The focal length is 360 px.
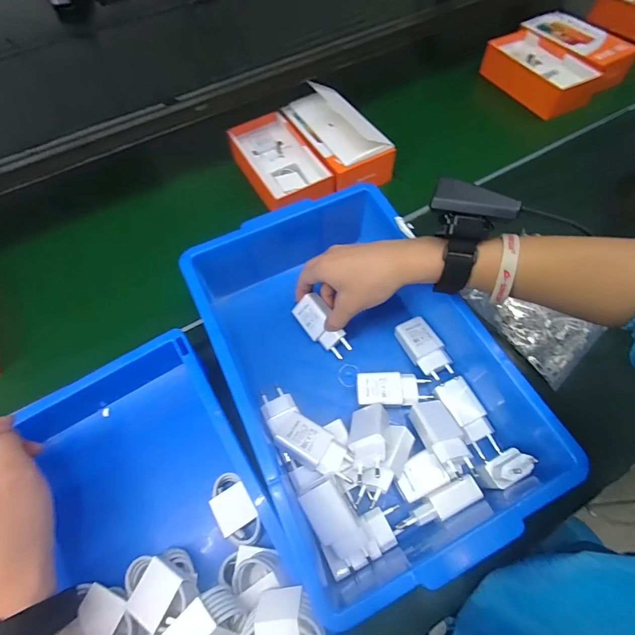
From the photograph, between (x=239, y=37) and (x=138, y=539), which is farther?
(x=239, y=37)

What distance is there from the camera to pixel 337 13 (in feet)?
3.573

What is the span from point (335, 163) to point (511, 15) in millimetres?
1006

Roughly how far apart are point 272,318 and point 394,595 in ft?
0.995

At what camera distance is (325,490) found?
315 millimetres

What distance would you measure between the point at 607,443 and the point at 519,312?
167mm

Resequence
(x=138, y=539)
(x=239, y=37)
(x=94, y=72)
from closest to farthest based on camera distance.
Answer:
(x=138, y=539)
(x=239, y=37)
(x=94, y=72)

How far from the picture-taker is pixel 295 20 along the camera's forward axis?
1056mm

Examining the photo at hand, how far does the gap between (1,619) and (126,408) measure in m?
0.194

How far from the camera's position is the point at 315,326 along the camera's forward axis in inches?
16.71

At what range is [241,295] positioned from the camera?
0.464m

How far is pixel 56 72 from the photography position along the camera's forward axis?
3.642 ft

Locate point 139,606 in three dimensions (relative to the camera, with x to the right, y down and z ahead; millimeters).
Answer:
(-141, 228, 285)

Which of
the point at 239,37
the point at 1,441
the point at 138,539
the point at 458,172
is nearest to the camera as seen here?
the point at 1,441

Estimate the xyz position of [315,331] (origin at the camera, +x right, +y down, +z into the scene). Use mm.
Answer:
(-3, 16, 425)

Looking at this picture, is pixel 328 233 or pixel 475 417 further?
pixel 328 233

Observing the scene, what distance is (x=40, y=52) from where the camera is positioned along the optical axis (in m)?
1.057

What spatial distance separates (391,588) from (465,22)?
146.4 centimetres

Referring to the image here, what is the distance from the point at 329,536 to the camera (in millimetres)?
312

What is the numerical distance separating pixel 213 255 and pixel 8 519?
28.1 centimetres

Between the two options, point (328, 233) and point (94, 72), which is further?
point (94, 72)

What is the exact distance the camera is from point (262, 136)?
588 millimetres

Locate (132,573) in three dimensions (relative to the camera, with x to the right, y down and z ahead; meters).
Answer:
(-0.154, 0.213, 0.301)
